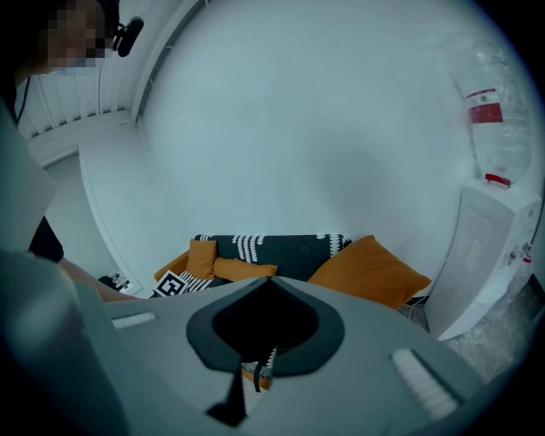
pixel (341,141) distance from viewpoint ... 43.1 centimetres
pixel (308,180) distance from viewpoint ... 56.6 centimetres
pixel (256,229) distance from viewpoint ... 86.2 centimetres
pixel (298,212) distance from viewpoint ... 65.9 centimetres
